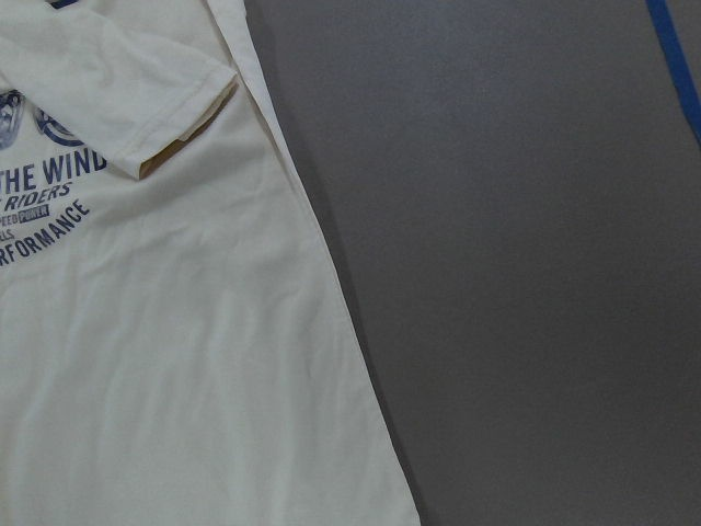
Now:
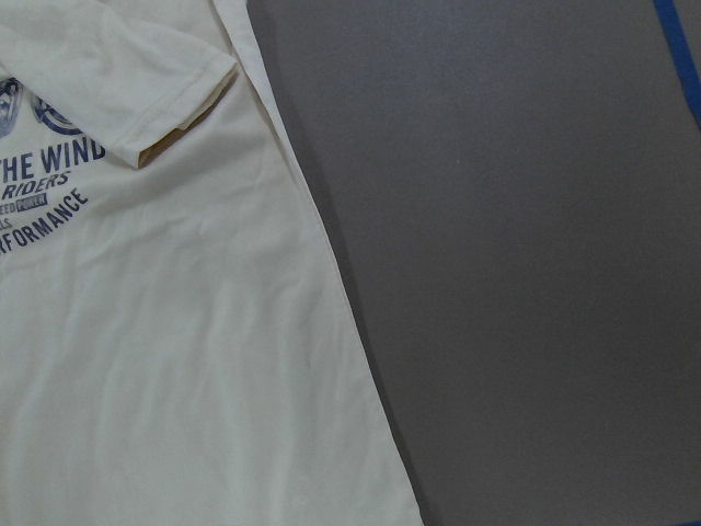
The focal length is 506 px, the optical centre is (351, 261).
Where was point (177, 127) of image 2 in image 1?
[178, 138]
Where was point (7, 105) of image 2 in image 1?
[9, 117]
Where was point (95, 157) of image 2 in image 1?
[97, 168]
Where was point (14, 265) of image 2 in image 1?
[17, 276]
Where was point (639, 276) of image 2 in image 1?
[636, 285]
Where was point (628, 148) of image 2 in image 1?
[625, 157]
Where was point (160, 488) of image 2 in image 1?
[162, 497]
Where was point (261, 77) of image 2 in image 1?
[260, 88]
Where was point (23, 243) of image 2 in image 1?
[25, 254]
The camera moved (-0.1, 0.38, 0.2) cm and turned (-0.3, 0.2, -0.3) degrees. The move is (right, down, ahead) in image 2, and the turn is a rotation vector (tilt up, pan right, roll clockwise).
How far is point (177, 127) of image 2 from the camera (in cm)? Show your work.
In image 1: (178, 138)
Lens distortion: small
With the camera's turn undone = (178, 138) rotated by (0.3, -0.2, 0.3) degrees = (176, 134)
Parallax in y = 134 − 127 = 7 px, too small to triangulate
Depth by eye ≈ 28.7 cm
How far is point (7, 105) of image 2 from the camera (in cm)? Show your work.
In image 1: (9, 117)
Lens distortion: small
With the camera's turn undone = (9, 117) rotated by (0.3, -0.2, 0.3) degrees = (7, 112)
Parallax in y = 112 − 105 = 7 px, too small to triangulate
Depth by eye ≈ 31.0 cm
